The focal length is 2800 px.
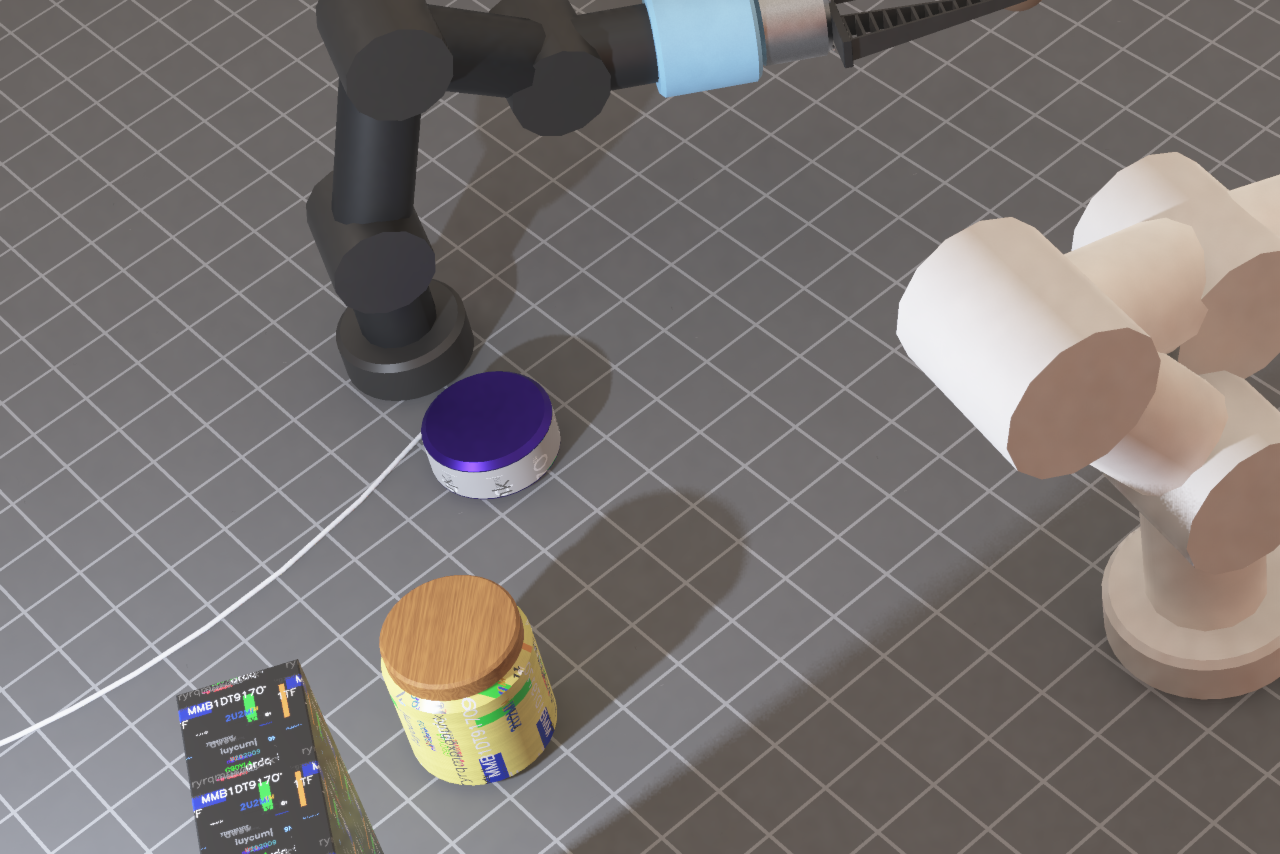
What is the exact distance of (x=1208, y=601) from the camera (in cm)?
154.1

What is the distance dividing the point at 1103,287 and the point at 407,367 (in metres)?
0.580

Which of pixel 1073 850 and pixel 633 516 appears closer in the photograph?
pixel 1073 850

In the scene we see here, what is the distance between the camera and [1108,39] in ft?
6.410

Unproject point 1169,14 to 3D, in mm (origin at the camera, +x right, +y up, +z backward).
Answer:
(370, 289, -1960)

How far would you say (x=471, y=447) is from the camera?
5.753ft

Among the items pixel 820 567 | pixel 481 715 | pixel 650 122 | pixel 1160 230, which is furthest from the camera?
pixel 650 122

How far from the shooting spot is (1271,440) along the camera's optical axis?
4.736 feet

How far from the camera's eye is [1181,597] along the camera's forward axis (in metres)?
1.545

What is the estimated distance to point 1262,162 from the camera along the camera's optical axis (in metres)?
1.847

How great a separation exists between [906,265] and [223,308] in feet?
1.547

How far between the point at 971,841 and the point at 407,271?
0.516m

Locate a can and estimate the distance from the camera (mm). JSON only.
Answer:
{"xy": [491, 435], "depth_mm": 1757}

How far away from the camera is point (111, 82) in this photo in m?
2.120

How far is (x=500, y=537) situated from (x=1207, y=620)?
447 millimetres

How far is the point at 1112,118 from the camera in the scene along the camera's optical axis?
190.0 cm

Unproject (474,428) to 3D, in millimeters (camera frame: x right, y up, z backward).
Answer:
(-104, -1, -1764)
